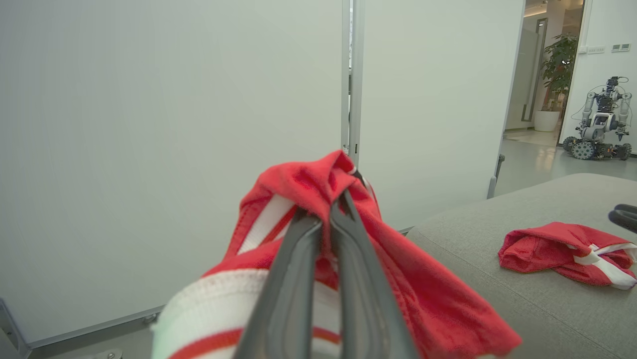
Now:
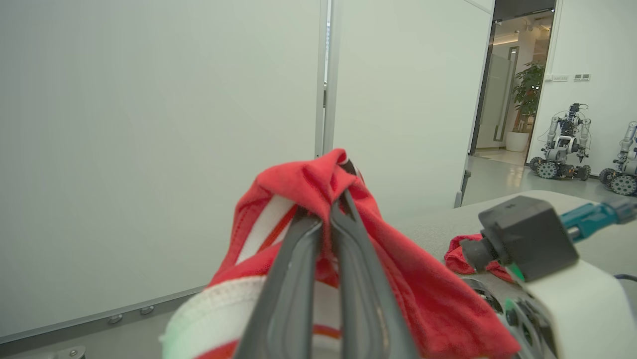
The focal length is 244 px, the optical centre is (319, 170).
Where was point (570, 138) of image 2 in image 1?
[608, 115]
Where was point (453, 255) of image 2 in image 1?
[510, 252]
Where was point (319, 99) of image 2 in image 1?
[344, 86]
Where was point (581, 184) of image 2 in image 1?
[620, 164]
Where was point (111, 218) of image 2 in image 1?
[140, 219]
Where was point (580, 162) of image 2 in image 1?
[619, 141]
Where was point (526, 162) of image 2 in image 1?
[559, 143]
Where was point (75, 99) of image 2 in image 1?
[96, 99]
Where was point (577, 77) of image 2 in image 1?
[615, 47]
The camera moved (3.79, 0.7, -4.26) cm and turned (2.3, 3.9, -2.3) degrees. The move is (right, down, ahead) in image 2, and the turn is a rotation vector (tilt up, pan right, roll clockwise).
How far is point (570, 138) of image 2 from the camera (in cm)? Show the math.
Match in image 1: (608, 115)
Lens distortion: too large to triangulate
Depth by eye ≈ 289.2 cm
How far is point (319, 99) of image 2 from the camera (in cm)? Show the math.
Match in image 1: (344, 86)
Lens distortion: small
Corrected for the turn = (344, 86) rotated by (-2.3, -3.9, 2.3) degrees = (330, 98)
Disparity in x = 330 - 319 = 11 px
Pixels from centre = 330 - 319 = 11 px
Depth = (focal length × move right - pixels from centre × move ahead) / disparity = (244 × 3.79 - 11 × (-4.26)) / 11 = (924.76 - (-46.86)) / 11 = 971.62 / 11 = 88.3 cm
